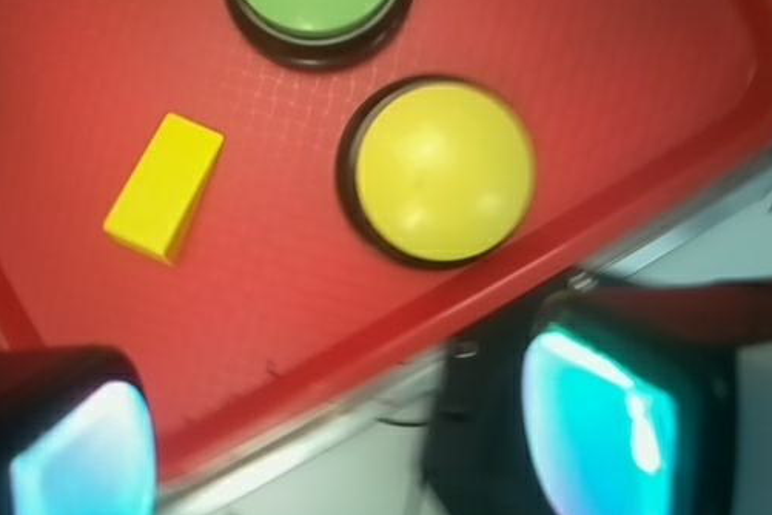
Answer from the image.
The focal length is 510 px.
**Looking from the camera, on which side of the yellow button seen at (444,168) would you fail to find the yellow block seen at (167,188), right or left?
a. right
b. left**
a

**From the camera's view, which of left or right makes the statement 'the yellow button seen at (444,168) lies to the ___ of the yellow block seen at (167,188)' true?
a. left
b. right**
b

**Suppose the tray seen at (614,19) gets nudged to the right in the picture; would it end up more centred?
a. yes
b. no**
b

